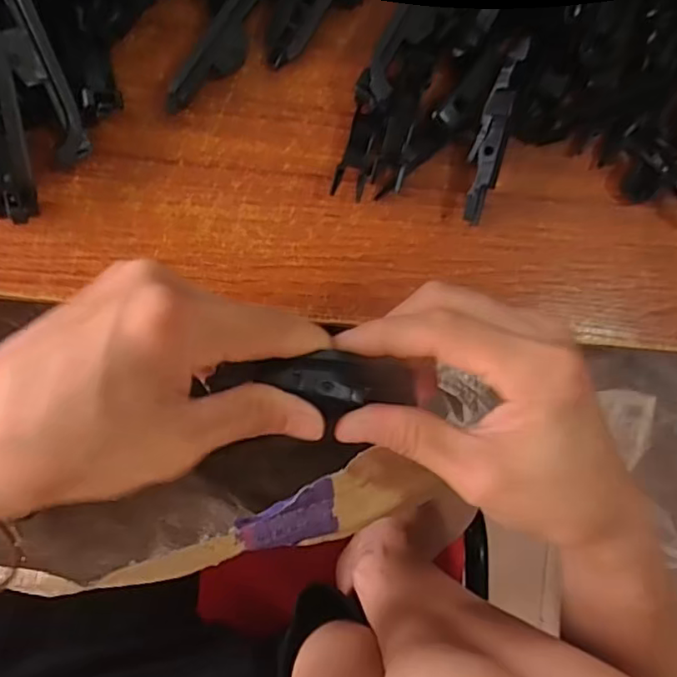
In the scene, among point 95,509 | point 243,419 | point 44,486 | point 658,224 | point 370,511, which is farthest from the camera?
point 95,509

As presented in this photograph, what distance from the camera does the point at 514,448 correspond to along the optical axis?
195mm

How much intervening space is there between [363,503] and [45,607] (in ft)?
0.666

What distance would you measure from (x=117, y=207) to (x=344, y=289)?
0.104 metres

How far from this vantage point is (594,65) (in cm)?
25.4

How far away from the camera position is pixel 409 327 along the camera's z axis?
0.201 metres

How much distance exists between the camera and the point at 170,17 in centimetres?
24.7

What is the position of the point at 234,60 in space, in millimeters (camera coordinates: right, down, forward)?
(-44, -118, 246)

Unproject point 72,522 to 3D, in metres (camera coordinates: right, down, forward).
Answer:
(-0.157, 0.108, 0.340)

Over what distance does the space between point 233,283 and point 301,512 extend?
120 millimetres

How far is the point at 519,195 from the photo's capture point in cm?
26.6

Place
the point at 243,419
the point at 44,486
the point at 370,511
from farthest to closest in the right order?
the point at 370,511 → the point at 243,419 → the point at 44,486

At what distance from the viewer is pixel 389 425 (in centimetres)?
20.7

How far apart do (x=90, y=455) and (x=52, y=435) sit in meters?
0.012

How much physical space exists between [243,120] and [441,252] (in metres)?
0.105

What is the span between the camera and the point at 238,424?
0.192 metres

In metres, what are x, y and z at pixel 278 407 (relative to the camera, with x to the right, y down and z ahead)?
(-0.021, 0.024, 0.200)

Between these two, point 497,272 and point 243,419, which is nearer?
point 243,419

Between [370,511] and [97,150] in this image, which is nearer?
[97,150]

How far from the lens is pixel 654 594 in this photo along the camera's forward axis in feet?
0.745

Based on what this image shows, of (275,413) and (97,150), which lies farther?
(97,150)

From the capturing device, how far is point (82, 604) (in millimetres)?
354

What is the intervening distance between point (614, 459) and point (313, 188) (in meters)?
0.162
